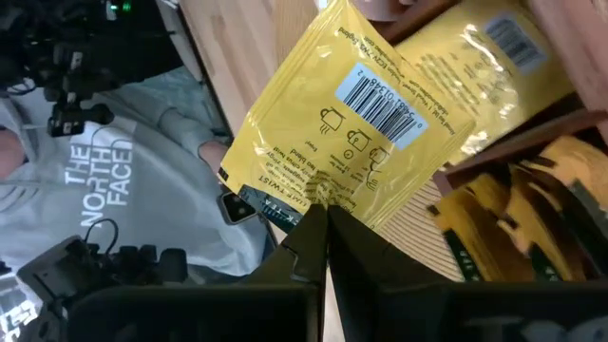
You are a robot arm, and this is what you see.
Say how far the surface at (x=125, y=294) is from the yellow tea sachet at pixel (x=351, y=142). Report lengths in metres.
0.089
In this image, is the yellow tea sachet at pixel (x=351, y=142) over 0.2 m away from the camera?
no
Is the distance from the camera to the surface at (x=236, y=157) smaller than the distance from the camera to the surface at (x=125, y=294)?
no
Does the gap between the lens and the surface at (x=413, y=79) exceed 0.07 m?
yes
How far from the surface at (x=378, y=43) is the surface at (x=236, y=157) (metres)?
0.064
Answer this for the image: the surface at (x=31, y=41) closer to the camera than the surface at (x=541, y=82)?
no
